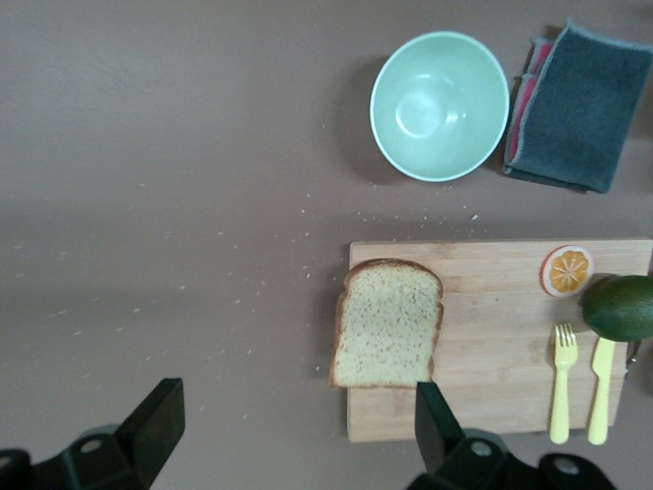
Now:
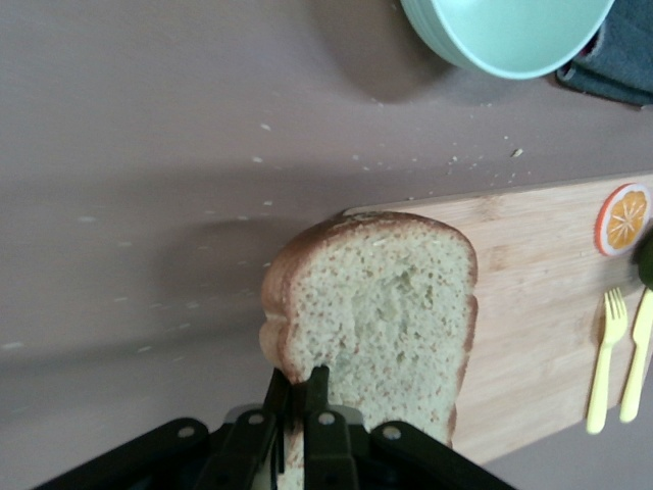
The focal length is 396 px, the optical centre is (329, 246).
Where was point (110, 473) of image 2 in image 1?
on the gripper
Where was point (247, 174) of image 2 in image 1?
[297, 218]
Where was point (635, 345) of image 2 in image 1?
[597, 377]
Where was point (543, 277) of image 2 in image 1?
[494, 303]
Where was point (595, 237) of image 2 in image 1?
[540, 280]
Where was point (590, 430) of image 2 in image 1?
[553, 439]
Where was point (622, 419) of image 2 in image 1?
[591, 440]
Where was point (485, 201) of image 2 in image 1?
[441, 246]
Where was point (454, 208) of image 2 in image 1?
[419, 248]
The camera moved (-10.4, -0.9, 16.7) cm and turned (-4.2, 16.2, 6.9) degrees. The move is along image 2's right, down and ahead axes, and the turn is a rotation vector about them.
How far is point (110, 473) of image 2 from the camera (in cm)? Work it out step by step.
Match in image 1: it moves with the camera, so can't triangulate
Estimated depth ≈ 9.4 cm
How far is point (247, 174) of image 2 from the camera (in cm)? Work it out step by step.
Match in image 1: (297, 218)
Lens distortion: small
Corrected for the turn = (297, 218) rotated by (4.2, -16.2, -6.9) degrees = (173, 197)
Shift in x = 173 − 247 = -74 px
Pixels from centre = 173 − 329 = -156 px
Depth = (focal length × move right − pixels from centre × move ahead) ÷ shift = (396 × (-10.4) − (-156) × 16.7) ÷ (-74) = (-4118.4 − (-2605.2)) ÷ (-74) = -1513.2 ÷ (-74) = 20.4 cm
